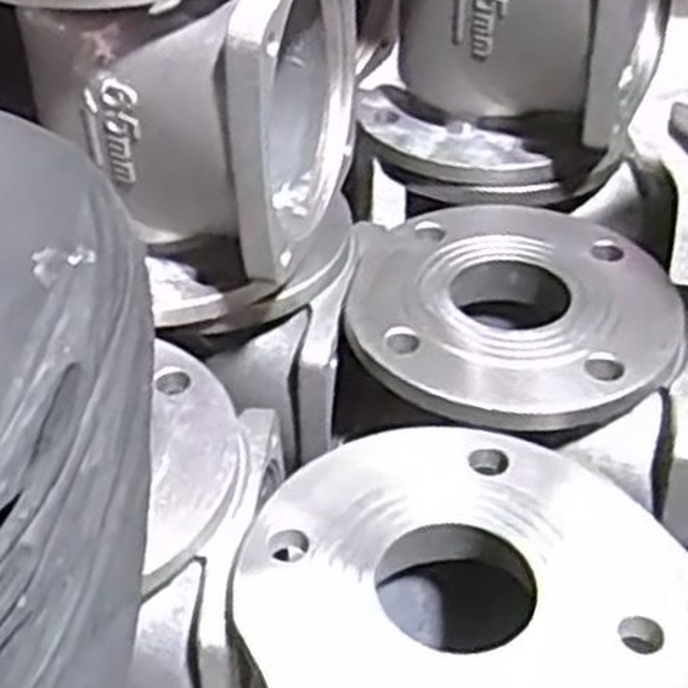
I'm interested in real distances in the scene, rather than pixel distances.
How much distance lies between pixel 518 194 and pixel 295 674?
35.3 cm

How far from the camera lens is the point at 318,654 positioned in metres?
0.439

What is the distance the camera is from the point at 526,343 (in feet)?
1.875

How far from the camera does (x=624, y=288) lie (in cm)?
60.6

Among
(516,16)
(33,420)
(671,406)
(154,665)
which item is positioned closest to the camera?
(33,420)

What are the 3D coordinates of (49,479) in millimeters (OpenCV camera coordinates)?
(-85, 39, 317)

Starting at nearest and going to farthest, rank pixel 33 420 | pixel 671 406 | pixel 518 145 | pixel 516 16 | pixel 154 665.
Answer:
pixel 33 420, pixel 154 665, pixel 671 406, pixel 516 16, pixel 518 145

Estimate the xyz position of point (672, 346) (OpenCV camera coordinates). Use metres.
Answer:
(0.170, 0.000, 0.577)

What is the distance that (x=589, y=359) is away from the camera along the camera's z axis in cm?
56.0

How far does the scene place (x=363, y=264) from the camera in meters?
0.636

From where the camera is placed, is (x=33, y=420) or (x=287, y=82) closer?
(x=33, y=420)

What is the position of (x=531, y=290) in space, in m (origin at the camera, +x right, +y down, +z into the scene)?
(0.108, -0.032, 0.640)

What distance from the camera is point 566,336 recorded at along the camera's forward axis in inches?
22.60

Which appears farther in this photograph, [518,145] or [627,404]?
[518,145]

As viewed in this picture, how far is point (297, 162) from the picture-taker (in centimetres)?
62.3

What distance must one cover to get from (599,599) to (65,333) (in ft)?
0.839

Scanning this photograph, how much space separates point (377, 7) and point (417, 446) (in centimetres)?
33.5

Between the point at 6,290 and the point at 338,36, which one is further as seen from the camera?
the point at 338,36

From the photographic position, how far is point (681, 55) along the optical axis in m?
1.327

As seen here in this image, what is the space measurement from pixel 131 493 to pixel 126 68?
0.217 meters

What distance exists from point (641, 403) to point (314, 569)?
202mm

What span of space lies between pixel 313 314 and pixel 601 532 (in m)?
0.212

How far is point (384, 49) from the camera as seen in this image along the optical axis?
28.94 inches
